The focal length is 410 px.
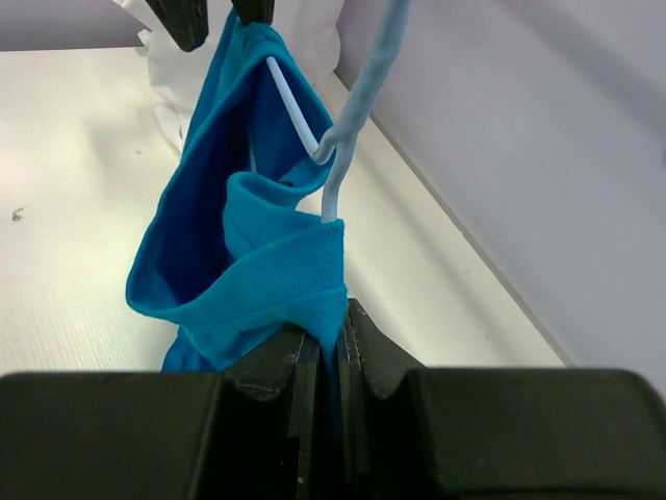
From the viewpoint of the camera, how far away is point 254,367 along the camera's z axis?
82 millimetres

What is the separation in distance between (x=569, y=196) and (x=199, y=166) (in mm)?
531

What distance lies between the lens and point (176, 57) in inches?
21.38

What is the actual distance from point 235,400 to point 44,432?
0.051ft

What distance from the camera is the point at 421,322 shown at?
54.8cm

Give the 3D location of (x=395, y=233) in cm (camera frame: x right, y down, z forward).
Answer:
(10.1, -2.2, 62.2)

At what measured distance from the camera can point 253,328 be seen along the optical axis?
12.8cm

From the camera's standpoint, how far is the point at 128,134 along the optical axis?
0.558 m

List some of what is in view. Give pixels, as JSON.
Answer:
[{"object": "hanger", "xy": [369, 73]}]

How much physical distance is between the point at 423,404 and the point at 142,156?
589mm

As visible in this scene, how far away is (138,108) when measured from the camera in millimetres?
590

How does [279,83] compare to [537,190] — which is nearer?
[279,83]

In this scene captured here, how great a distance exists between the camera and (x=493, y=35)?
57.4 cm

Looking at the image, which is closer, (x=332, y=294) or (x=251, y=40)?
(x=332, y=294)

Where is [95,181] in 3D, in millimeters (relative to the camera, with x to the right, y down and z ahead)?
(-289, -82, 502)

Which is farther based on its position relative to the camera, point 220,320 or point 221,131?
point 221,131

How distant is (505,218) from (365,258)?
0.242 m

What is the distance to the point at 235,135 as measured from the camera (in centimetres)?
19.5
